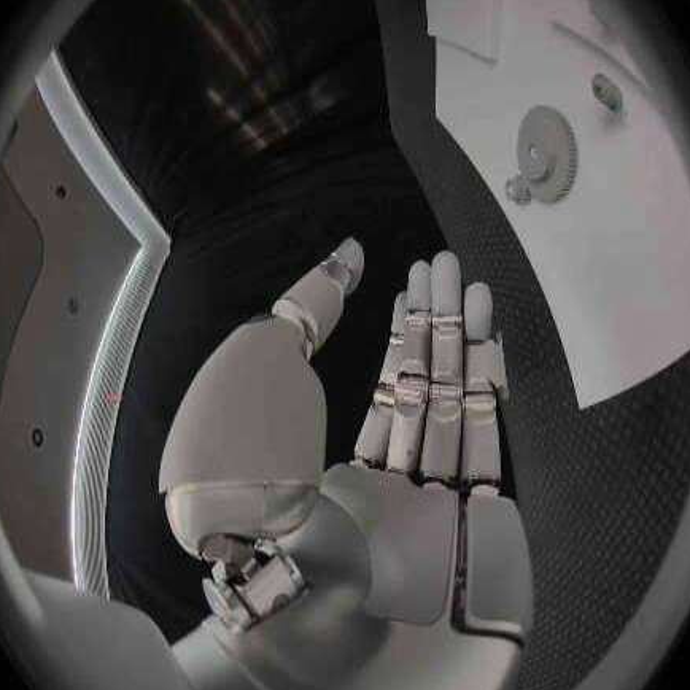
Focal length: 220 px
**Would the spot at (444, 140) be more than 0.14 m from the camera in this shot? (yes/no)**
Yes.

